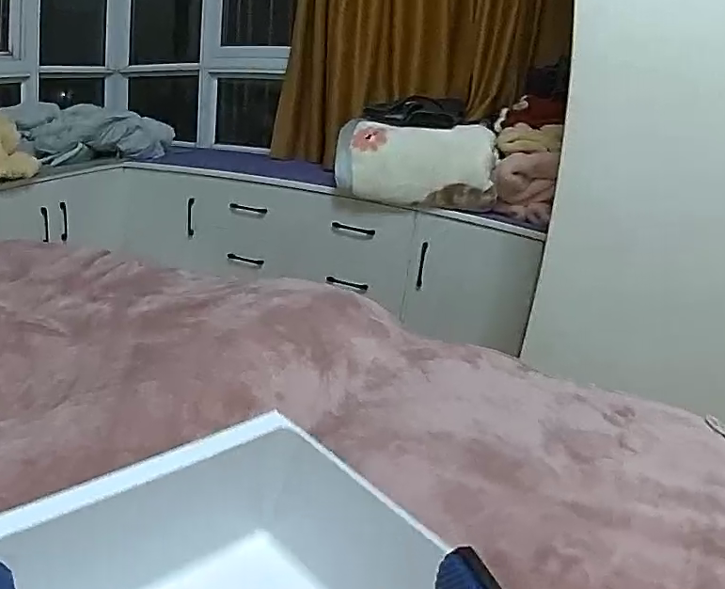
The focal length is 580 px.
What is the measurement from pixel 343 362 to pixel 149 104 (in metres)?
2.376

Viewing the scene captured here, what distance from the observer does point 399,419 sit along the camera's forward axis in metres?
0.572

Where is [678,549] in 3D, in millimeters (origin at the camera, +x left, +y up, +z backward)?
(-314, -215, -451)

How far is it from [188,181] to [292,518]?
1.677 metres

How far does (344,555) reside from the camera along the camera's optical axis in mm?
340

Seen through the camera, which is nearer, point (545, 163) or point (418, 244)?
point (545, 163)

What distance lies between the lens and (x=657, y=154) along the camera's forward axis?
1077mm

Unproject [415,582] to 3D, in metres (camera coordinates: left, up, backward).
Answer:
(-0.036, -0.162, -0.303)

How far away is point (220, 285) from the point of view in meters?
0.773

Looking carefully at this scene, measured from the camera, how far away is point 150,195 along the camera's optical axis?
1926mm

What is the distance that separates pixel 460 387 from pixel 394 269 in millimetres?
1037

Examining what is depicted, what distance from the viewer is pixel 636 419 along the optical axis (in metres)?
0.677

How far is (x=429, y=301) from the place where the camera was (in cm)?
167.9

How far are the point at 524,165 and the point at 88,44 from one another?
2061 millimetres

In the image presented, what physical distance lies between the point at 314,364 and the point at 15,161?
1379mm

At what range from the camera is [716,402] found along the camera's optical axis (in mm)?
1155

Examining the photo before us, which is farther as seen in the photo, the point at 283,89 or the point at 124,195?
the point at 283,89

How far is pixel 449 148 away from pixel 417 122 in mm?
140

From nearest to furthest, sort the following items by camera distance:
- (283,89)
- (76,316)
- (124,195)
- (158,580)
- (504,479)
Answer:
(158,580) → (504,479) → (76,316) → (124,195) → (283,89)

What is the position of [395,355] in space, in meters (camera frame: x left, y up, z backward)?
(-0.042, -0.075, -0.727)

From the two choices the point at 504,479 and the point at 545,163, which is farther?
the point at 545,163

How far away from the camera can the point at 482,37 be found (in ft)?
5.947

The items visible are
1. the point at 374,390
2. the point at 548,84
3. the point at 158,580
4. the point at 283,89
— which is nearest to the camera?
the point at 158,580
